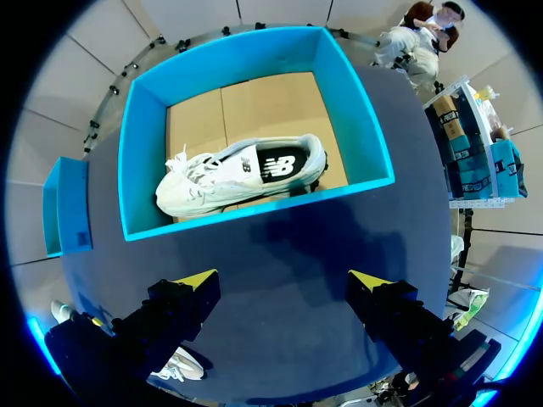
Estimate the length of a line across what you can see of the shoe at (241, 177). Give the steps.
Physical span ≈ 7.9 cm
Endpoints: (235, 143), (245, 201)
Span in the image = √((245 − 235)² + (201 − 143)²) = 59 px
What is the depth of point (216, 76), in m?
0.275
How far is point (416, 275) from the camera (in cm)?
32.6
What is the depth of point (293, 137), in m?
0.230
